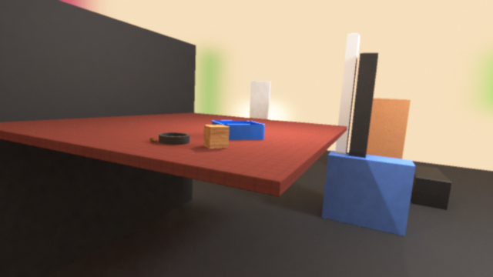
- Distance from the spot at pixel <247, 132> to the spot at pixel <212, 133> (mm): 221
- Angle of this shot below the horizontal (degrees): 9
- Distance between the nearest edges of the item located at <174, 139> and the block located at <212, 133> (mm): 54
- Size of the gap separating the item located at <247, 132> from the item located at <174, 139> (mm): 122
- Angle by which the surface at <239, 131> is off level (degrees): 90
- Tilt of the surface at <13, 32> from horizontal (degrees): 90
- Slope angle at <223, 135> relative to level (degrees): 90
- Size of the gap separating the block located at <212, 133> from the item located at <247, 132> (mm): 97
